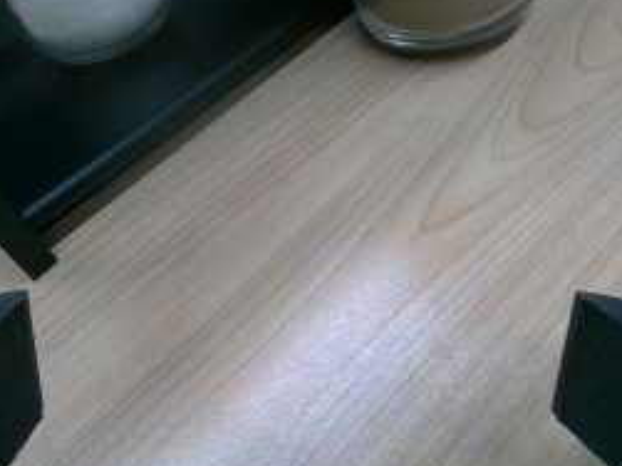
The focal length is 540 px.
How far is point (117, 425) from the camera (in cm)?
13.0
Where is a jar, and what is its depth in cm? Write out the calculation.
Pixel: (424, 16)
Edge pixels: (360, 17), (516, 17)
Span in the image = 516 - 360 = 156 px
Real span ≈ 4.9 cm
Distance from the camera = focal length × real span / span in the image = 540 × 4.9 / 156 = 17.0 cm
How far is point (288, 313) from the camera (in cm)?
13.5
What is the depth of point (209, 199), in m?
0.169
